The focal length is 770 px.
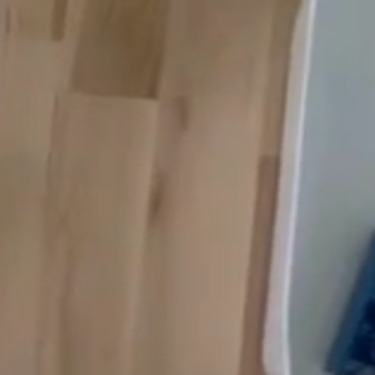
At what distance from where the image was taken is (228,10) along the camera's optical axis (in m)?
0.345

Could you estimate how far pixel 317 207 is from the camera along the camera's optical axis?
1.083 feet

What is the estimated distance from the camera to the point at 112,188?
325mm

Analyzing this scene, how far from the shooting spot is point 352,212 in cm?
33.0

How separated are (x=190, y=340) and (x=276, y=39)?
0.133 meters

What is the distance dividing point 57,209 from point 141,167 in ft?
0.129

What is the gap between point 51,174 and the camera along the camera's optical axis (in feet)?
1.062

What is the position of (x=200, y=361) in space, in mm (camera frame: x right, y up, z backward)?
(5, -72, -313)

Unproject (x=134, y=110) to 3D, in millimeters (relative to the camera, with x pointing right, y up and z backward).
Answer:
(-24, 32, -332)

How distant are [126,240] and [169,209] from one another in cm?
2.2

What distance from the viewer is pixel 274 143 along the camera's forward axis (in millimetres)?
334

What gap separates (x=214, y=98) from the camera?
0.336 metres

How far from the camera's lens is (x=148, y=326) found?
31.4 centimetres

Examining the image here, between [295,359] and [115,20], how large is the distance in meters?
0.163

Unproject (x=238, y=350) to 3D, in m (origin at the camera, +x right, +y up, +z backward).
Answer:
(0.020, -0.067, -0.315)

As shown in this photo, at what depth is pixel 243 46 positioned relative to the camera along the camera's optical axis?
34.2 cm

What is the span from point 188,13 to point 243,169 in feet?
0.237
